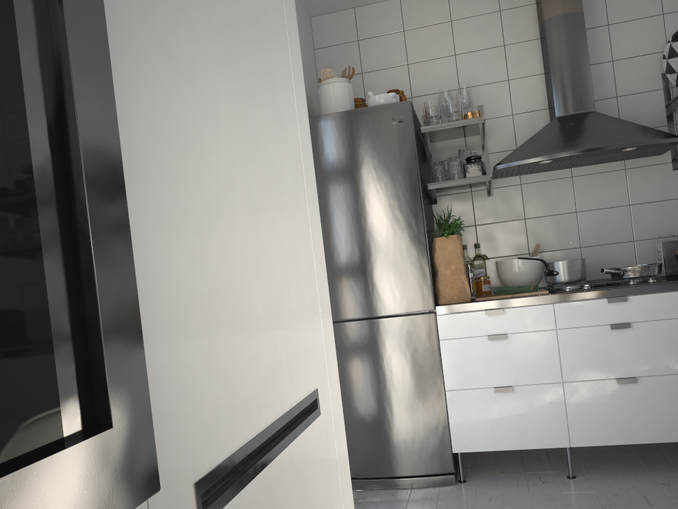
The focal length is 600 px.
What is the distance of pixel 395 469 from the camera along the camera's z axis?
2793 millimetres

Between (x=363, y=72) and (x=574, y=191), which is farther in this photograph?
(x=363, y=72)

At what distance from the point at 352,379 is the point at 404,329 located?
35 cm

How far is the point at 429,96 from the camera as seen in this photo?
11.4 ft

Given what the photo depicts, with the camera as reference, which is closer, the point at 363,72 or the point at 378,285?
the point at 378,285

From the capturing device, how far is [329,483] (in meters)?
1.01

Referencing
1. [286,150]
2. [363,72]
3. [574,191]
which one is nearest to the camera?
[286,150]

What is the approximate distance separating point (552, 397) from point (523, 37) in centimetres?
195

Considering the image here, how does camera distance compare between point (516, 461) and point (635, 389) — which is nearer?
point (635, 389)

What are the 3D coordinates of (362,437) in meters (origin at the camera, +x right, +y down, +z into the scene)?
(0.11, 0.87, 2.84)

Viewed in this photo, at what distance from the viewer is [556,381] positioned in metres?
2.67

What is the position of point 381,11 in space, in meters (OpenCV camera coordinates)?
(0.25, -1.40, 3.53)

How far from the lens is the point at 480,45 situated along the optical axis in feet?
11.2

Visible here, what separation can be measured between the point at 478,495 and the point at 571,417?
54cm

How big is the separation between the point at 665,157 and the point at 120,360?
11.0 feet

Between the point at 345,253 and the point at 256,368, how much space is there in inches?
83.3

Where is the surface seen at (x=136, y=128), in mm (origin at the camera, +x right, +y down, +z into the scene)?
(-184, -114, 554)

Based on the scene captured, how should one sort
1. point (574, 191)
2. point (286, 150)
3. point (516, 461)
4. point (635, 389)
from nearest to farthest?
point (286, 150) < point (635, 389) < point (516, 461) < point (574, 191)

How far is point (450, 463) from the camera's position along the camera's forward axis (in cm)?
276

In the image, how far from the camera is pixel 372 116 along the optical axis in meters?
2.85

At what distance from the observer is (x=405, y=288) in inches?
110

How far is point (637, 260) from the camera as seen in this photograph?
3.20 meters

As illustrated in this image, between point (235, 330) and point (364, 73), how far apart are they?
3070 millimetres
